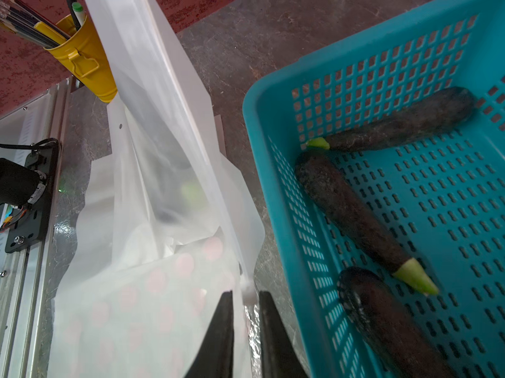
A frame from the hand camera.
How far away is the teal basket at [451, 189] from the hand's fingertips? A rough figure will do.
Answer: 0.24 m
